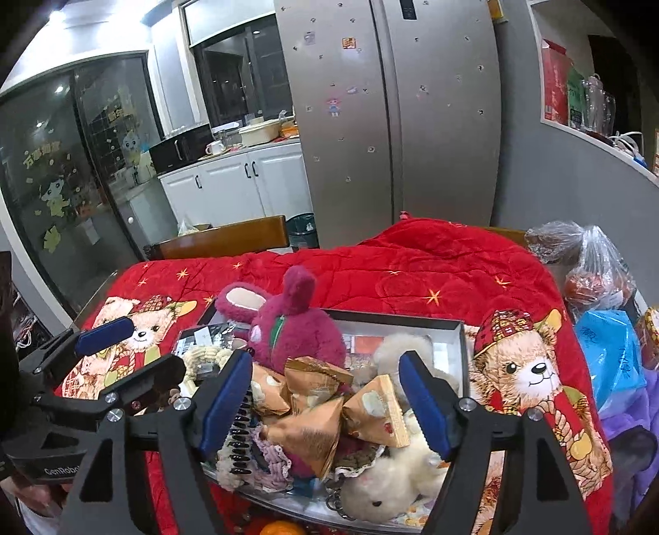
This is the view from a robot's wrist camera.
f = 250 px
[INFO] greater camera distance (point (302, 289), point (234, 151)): point (234, 151)
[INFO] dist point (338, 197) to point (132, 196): 173 centimeters
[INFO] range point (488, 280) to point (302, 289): 26 centimeters
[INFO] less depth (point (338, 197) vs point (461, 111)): point (461, 111)
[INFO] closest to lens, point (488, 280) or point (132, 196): point (488, 280)
